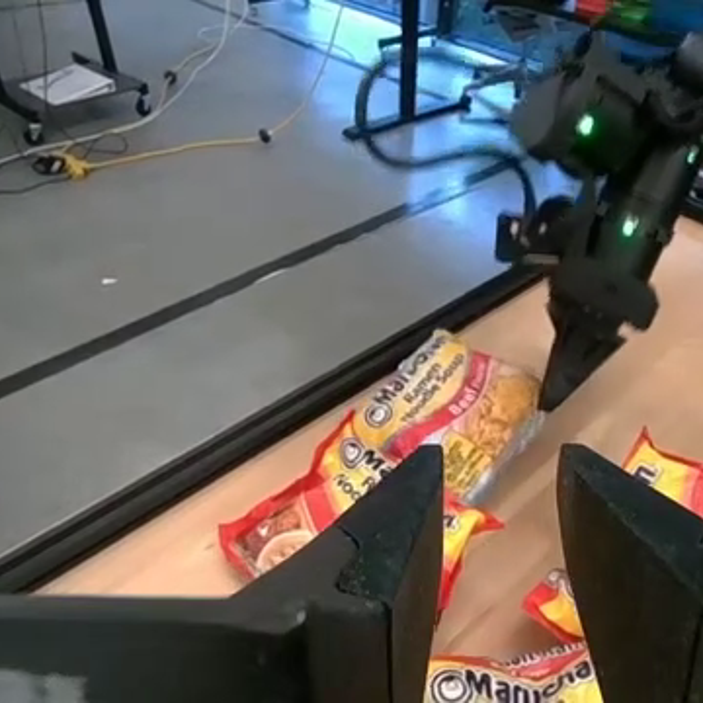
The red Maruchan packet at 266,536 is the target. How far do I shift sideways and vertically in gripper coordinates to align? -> left 4.6 inches, down 7.0 inches
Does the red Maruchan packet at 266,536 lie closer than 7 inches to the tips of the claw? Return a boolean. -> false
